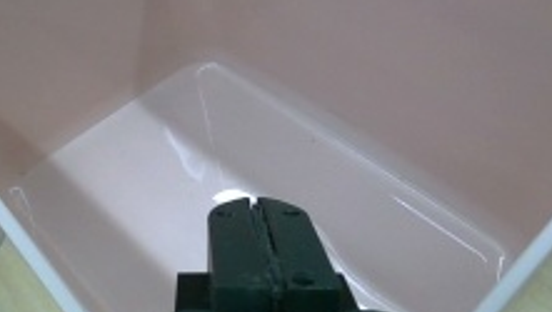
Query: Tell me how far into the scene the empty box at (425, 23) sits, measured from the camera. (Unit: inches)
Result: Roughly 8.1 in.
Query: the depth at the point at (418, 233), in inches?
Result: Roughly 9.4 in.
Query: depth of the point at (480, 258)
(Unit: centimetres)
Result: Roughly 22.9 cm.
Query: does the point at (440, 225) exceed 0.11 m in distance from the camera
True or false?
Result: True.
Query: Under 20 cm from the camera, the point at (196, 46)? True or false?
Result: False.
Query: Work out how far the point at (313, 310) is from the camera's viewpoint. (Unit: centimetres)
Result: Roughly 7.8 cm.
